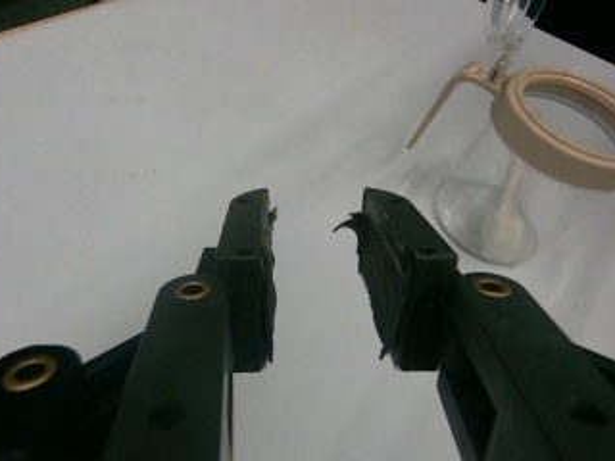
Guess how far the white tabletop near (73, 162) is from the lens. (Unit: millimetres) 252mm
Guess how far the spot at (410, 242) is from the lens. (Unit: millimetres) 83mm
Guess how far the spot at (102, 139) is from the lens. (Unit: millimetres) 267mm
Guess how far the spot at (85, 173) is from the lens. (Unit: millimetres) 249mm
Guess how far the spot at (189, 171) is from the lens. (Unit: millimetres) 267mm
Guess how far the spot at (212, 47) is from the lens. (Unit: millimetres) 353mm
